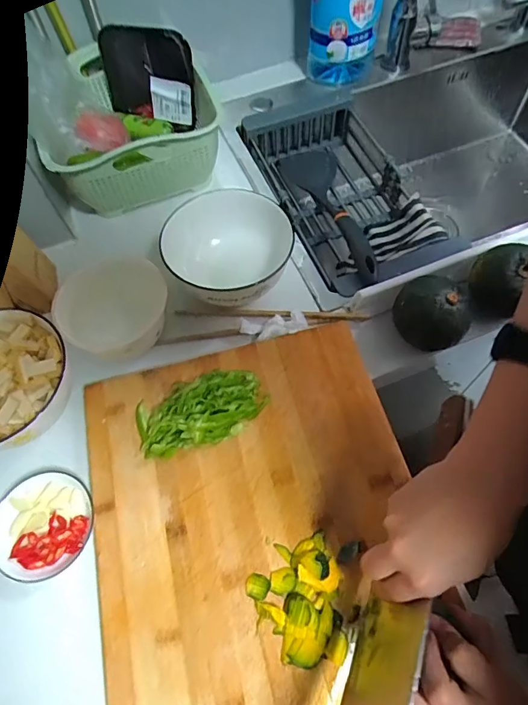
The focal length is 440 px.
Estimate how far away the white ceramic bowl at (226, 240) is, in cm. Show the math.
Edge pixels: (158, 246), (294, 246)
Physical size: about 16.5 cm
Apparent size = 294 - 158 = 136 px
Distance = focal length * physical size / apparent size = 440 * 16.5 / 136 = 53.4 cm
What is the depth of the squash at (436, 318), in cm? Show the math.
Edge pixels: (392, 313), (470, 313)
Physical size: about 8.9 cm
Apparent size = 470 - 392 = 78 px
Distance = focal length * physical size / apparent size = 440 * 8.9 / 78 = 50.2 cm
